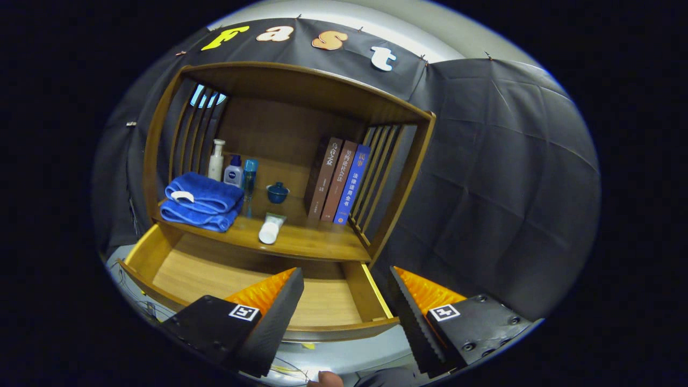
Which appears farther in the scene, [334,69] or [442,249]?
[334,69]

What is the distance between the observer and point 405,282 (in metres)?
0.11

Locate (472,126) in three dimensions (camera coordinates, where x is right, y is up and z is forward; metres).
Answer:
(0.615, 0.424, 0.641)

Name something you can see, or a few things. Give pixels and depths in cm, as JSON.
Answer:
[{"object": "pulled-out light wooden drawer", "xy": [222, 271], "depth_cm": 28.1}]

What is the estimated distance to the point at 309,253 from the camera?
0.33m

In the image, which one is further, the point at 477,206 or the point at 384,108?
the point at 477,206

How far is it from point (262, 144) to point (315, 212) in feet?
1.06

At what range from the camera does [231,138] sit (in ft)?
1.54

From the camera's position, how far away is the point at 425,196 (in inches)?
33.46

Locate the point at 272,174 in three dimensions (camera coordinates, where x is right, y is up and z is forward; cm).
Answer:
(-26.8, 10.3, 56.9)

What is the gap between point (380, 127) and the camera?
491 millimetres

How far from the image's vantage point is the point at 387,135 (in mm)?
454

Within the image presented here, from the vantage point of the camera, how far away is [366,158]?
0.46m

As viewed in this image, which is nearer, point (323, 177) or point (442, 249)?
point (323, 177)

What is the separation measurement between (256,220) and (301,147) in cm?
32.1

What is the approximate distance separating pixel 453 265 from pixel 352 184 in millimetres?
608

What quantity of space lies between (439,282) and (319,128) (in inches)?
35.31

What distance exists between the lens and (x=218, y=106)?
37.0 cm
